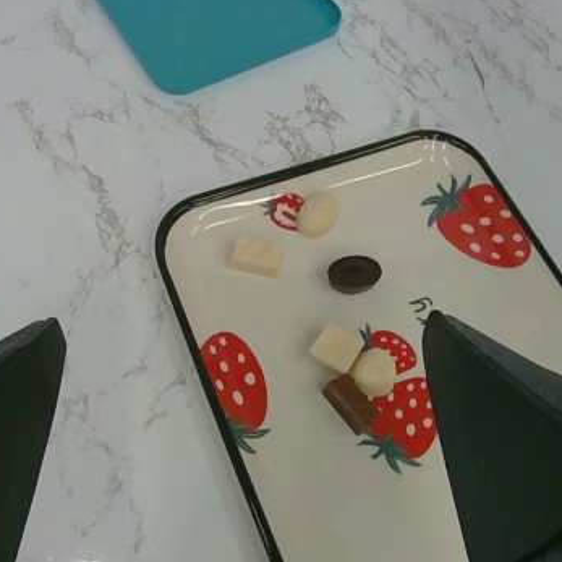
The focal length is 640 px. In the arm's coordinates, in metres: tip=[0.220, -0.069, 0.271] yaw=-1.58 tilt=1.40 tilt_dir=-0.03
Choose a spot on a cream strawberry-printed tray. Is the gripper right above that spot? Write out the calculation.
Cream strawberry-printed tray: pixel (355, 515)
Where the gripper would land: (210, 502)
Error right in the picture ~ 0.087 m
Error up in the picture ~ -0.007 m
Picture right, in the arm's axes = (cos(yaw), sin(yaw)) = (cos(-1.58), sin(-1.58)) = (-0.009, -1.000)
Picture up, in the arm's axes = (-sin(yaw), cos(yaw)) = (1.000, -0.009)
Move = error right * picture right + error up * picture up = 0.087 * (-0.009, -1.000) + (-0.007) * (1.000, -0.009) = (-0.008, -0.087) m
Target = tip + move = (0.220, -0.069) + (-0.008, -0.087) = (0.212, -0.156) m
Distance to move = sqrt((-0.008)**2 + (-0.087)**2) = 0.087 m
Lined up (within 0.02 m)? 0.087 >= 0.02, so no
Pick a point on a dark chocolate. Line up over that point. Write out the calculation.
Dark chocolate: pixel (355, 407)
Where the gripper would land: (210, 502)
Error right in the picture ~ 0.088 m
Error up in the picture ~ 0.053 m
Picture right, in the arm's axes = (cos(yaw), sin(yaw)) = (cos(-1.58), sin(-1.58)) = (-0.009, -1.000)
Picture up, in the arm's axes = (-sin(yaw), cos(yaw)) = (1.000, -0.009)
Move = error right * picture right + error up * picture up = 0.088 * (-0.009, -1.000) + 0.053 * (1.000, -0.009) = (0.052, -0.088) m
Target = tip + move = (0.220, -0.069) + (0.052, -0.088) = (0.272, -0.157) m
Distance to move = sqrt(0.052**2 + (-0.088)**2) = 0.102 m
Lined up before moving (within 0.02 m)? 0.102 >= 0.02, so no
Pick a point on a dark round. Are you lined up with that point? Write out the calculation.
Dark round: pixel (355, 272)
Where the gripper would land: (210, 502)
Error right in the picture ~ 0.096 m
Error up in the picture ~ 0.145 m
Picture right, in the arm's axes = (cos(yaw), sin(yaw)) = (cos(-1.58), sin(-1.58)) = (-0.009, -1.000)
Picture up, in the arm's axes = (-sin(yaw), cos(yaw)) = (1.000, -0.009)
Move = error right * picture right + error up * picture up = 0.096 * (-0.009, -1.000) + 0.145 * (1.000, -0.009) = (0.144, -0.097) m
Target = tip + move = (0.220, -0.069) + (0.144, -0.097) = (0.364, -0.166) m
Distance to move = sqrt(0.144**2 + (-0.097)**2) = 0.174 m
Lined up (within 0.02 m)? 0.174 >= 0.02, so no
